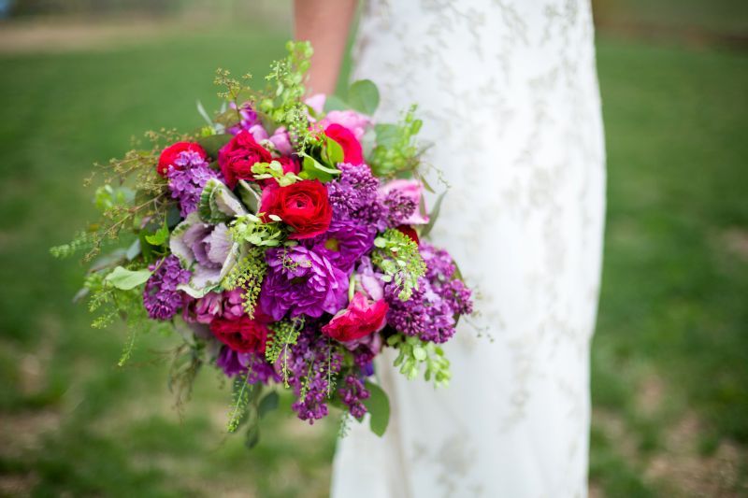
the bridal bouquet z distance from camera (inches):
28
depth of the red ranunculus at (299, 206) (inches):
27
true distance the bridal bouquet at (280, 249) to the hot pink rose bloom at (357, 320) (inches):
3
